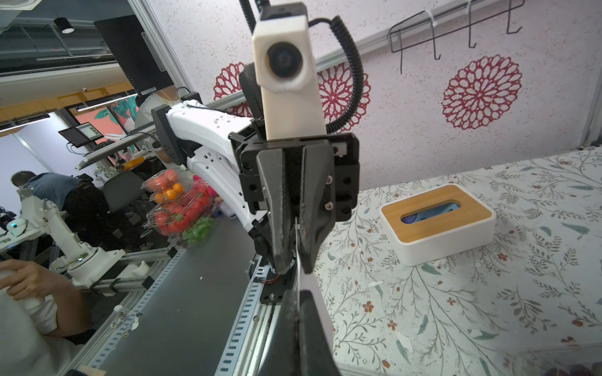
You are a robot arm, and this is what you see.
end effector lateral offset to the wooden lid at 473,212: Right 0.330 m.
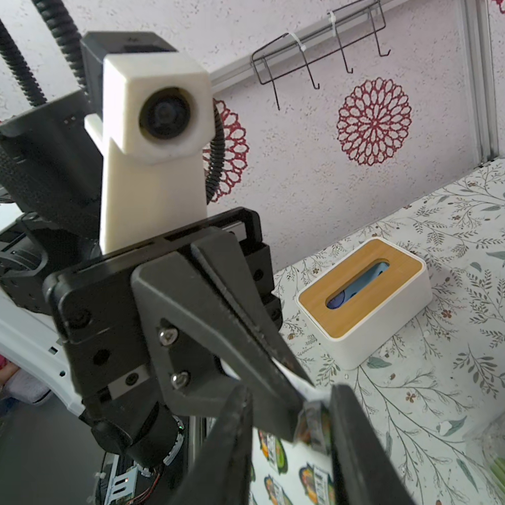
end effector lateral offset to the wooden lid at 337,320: Right 0.061 m.
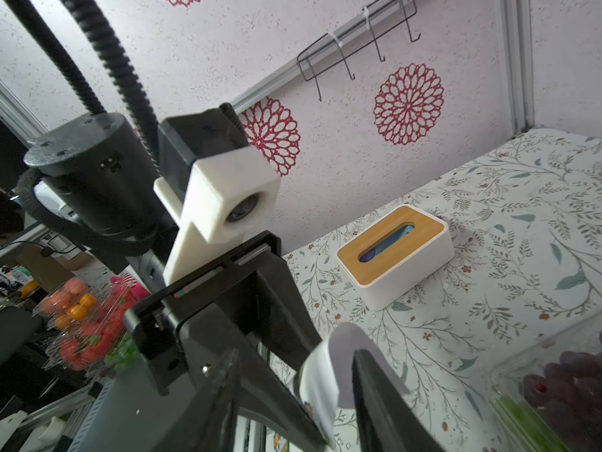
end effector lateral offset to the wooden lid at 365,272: Right 0.116 m.
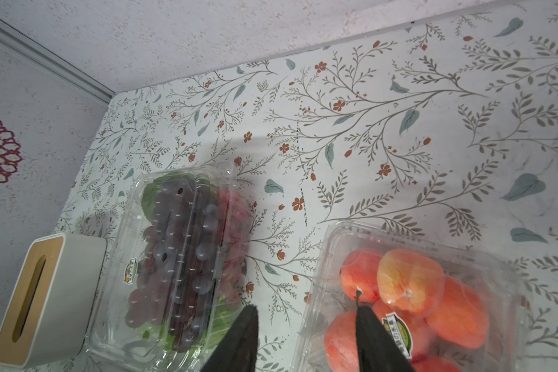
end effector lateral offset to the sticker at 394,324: Right 0.059 m.
